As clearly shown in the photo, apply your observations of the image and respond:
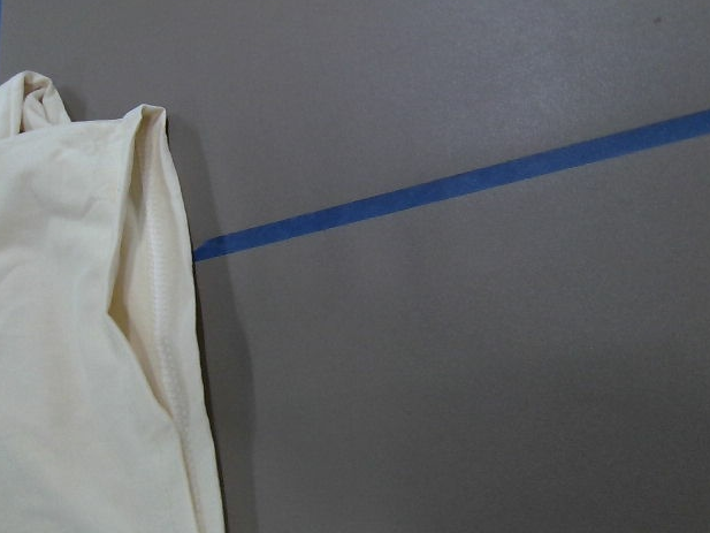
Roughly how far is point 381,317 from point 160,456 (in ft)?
0.385

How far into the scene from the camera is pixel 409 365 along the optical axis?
8.75 inches

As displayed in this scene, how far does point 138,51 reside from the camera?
0.309m

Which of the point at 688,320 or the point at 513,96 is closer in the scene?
the point at 688,320

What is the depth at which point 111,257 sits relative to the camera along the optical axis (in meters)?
0.261

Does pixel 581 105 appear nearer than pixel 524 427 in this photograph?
No

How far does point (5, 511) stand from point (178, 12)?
275 millimetres

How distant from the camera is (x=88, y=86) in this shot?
31.4cm

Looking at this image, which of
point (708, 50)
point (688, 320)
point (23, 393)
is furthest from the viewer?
point (23, 393)

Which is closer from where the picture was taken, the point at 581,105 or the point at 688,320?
the point at 688,320

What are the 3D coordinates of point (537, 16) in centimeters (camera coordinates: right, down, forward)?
(8.5, -11.6, 24.5)

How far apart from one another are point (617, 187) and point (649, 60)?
6.0 centimetres

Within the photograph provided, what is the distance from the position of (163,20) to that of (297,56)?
94mm

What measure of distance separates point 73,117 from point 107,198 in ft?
0.238

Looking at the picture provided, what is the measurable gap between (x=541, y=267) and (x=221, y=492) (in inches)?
6.53

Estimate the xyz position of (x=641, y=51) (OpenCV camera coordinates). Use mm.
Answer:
(124, -93, 228)

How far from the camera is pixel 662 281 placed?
0.204 meters

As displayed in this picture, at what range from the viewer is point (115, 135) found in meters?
0.291

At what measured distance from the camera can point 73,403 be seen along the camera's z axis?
0.258m

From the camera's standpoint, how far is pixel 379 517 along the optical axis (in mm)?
211

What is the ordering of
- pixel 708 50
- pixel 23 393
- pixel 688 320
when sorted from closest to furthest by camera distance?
pixel 688 320 → pixel 708 50 → pixel 23 393

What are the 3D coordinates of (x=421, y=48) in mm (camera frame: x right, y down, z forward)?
(32, -106, 258)

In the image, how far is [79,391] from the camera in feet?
0.850
